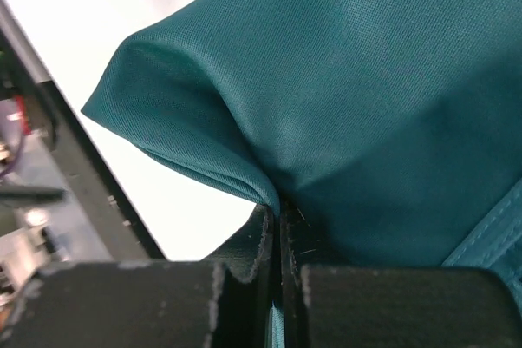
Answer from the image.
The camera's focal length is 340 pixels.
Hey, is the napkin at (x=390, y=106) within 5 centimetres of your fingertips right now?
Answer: no
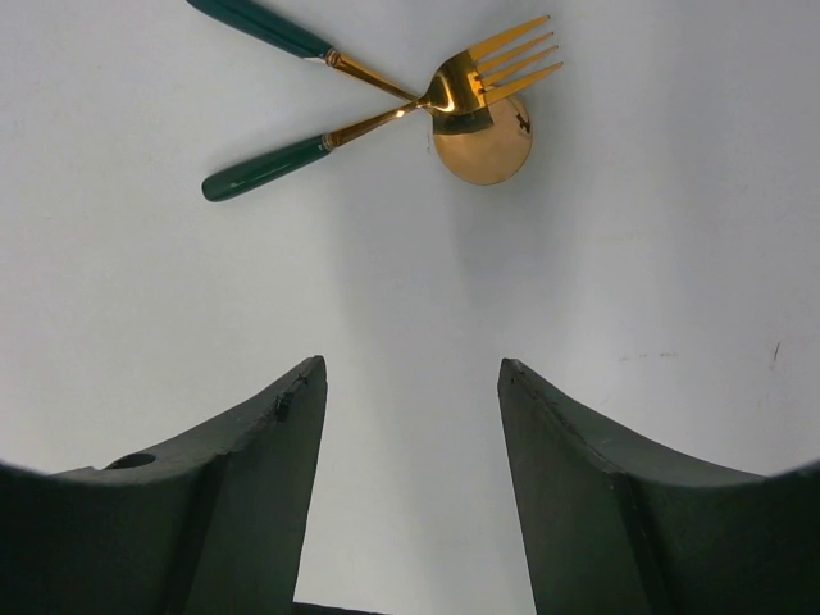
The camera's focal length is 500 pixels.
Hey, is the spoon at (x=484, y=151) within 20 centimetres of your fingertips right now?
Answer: yes
